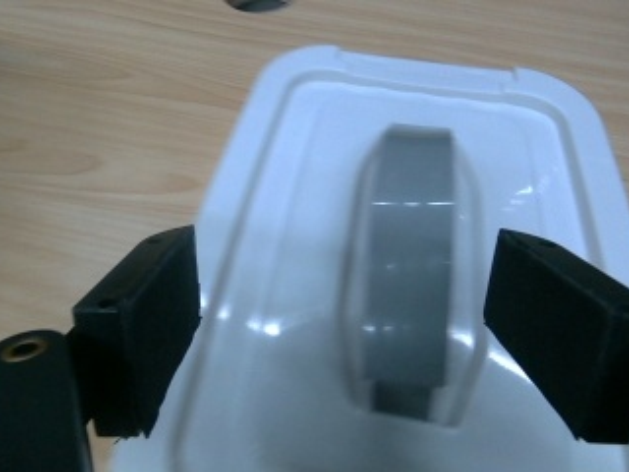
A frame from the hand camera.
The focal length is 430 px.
Operator: please estimate depth for the white lid at (x=572, y=148)
Reply in plain English.
Robot: It's about 20.9 centimeters away.
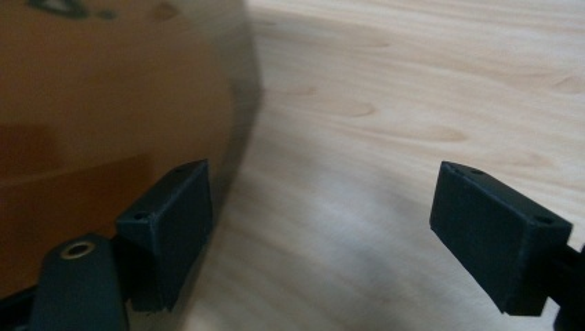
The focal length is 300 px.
Operator: please estimate depth for the spot at pixel (x=349, y=244)
Reply in plain English.
Robot: It's about 13.4 centimeters away.
